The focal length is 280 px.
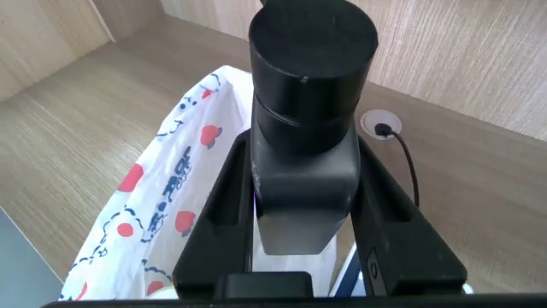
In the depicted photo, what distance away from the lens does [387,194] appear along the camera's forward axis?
0.296 ft

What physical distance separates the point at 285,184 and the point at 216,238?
0.027m

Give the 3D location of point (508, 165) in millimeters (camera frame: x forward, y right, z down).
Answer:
(350, 307, 17)

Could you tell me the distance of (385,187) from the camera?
9.2cm

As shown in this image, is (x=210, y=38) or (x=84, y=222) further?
(x=210, y=38)

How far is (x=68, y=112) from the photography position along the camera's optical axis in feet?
1.558

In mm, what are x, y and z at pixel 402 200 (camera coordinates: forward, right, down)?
(86, 41, 15)

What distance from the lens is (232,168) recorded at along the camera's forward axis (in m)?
0.102

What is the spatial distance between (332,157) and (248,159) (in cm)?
3.3

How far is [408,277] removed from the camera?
65 mm

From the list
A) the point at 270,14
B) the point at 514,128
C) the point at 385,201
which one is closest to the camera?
the point at 270,14

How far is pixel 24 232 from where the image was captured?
13.32 inches

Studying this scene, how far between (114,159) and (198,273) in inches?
15.23

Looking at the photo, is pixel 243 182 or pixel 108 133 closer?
pixel 243 182

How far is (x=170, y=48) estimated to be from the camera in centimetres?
58.6

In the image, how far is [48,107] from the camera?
19.25 inches

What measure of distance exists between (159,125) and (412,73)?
0.397 m

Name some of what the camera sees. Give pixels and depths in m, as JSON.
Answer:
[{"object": "black handle", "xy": [312, 111], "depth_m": 0.068}]
